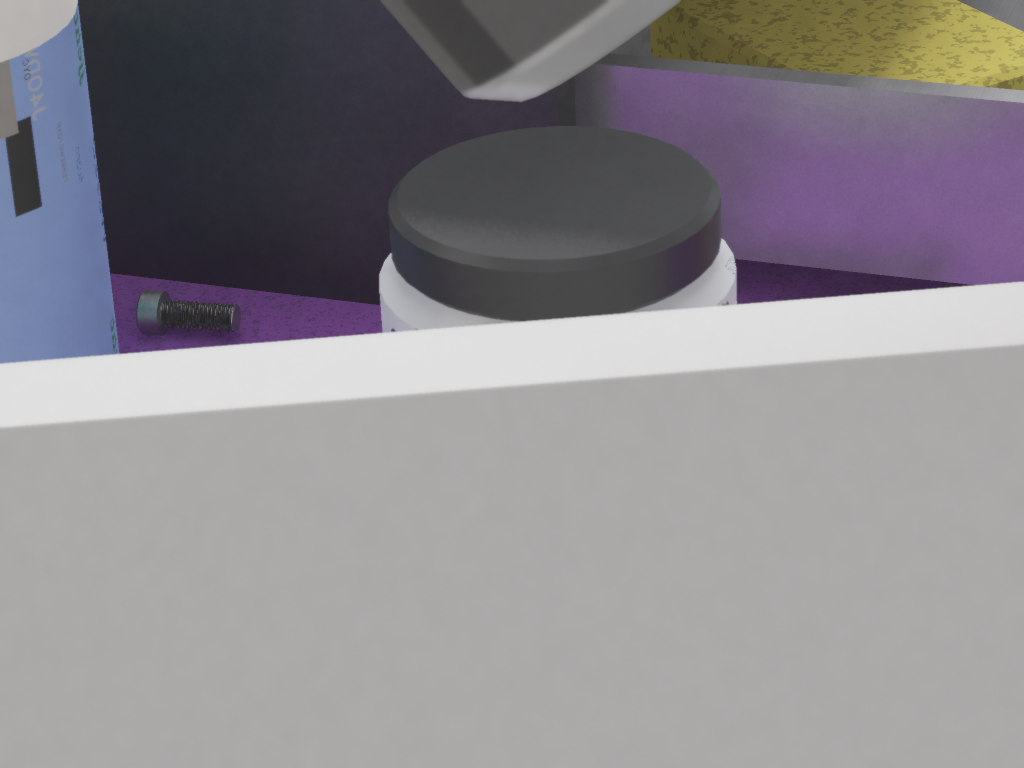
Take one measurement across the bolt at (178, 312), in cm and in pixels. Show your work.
Actual size ~ 2.9 cm
Edges: (136, 312), (240, 312)
Apparent size = 240 - 136 = 104 px
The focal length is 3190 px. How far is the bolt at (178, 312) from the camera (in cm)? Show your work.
Depth = focal length * actual size / apparent size = 3190 * 2.9 / 104 = 89.0 cm
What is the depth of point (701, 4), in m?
0.943
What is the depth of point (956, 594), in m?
0.492
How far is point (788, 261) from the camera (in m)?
0.878
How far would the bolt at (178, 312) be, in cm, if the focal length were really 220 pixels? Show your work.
Depth = focal length * actual size / apparent size = 220 * 2.9 / 104 = 6.1 cm
